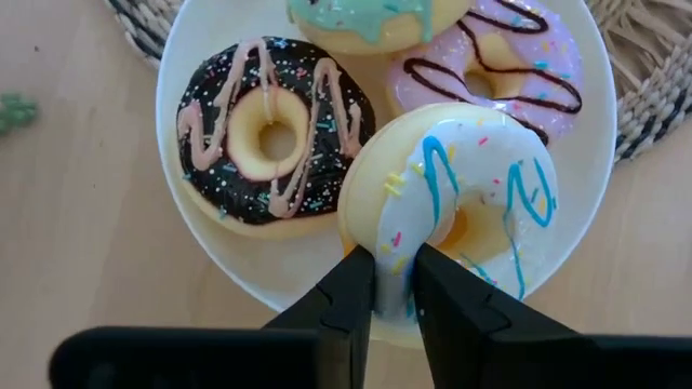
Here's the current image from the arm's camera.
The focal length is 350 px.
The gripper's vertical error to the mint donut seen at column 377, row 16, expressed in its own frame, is 0.072 m up.
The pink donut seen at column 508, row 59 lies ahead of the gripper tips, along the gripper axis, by 0.054 m.
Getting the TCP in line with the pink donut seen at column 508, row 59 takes 0.054 m right and 0.060 m up.
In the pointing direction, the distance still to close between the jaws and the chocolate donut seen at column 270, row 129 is 0.038 m.
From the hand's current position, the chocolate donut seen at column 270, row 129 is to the left.
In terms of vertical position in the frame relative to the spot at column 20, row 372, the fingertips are further up.
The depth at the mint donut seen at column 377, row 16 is 0.113 m.
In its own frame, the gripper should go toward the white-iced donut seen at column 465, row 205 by 0.025 m right and 0.017 m up.
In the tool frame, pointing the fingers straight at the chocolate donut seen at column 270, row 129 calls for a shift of 0.040 m left and 0.035 m up.
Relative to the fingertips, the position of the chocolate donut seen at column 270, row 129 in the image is higher.
